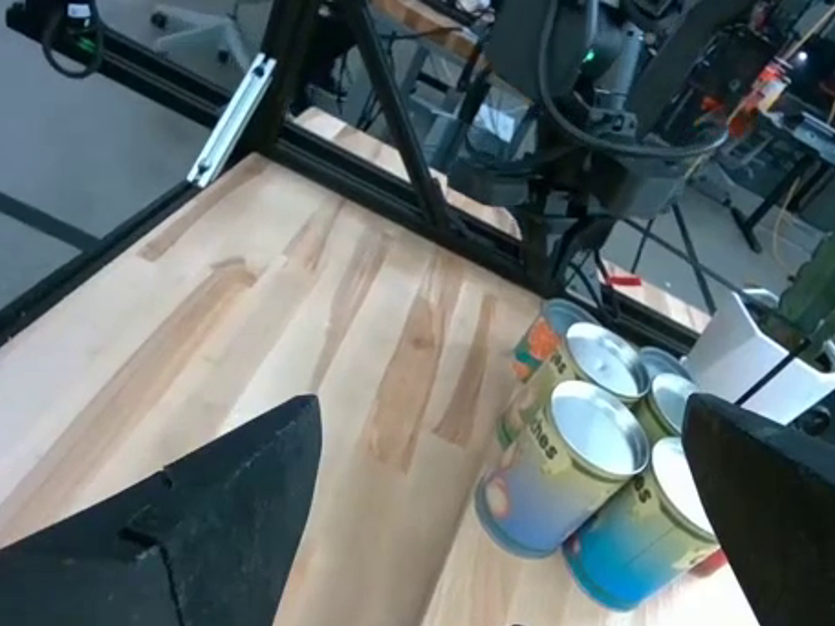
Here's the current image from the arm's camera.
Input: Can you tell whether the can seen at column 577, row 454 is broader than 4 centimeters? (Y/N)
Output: Y
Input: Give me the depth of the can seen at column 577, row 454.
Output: around 32.9 centimeters
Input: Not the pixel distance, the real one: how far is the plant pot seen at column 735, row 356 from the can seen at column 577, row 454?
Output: around 33.8 centimeters
